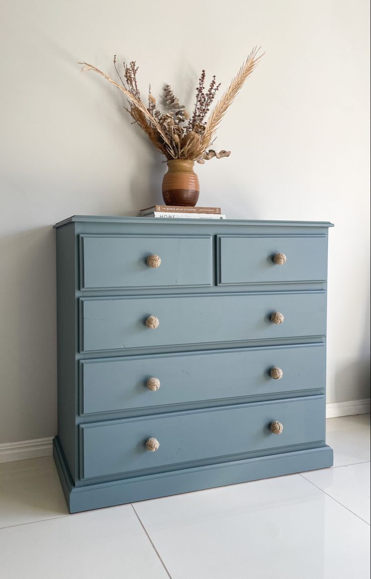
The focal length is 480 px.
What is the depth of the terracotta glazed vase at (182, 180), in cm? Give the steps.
Edges: (181, 159), (181, 206)
Physical size: about 18.2 cm
Size in pixels = 206 - 159 = 47 px
Depth = focal length * physical size / size in pixels = 480 * 18.2 / 47 = 185.9 cm
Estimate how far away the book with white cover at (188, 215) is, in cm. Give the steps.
Edges: (142, 214), (225, 216)
Physical size: about 29.6 cm
Size in pixels = sqrt((225 - 142)^2 + (216 - 214)^2) = 83 px
Depth = focal length * physical size / size in pixels = 480 * 29.6 / 83 = 171.2 cm
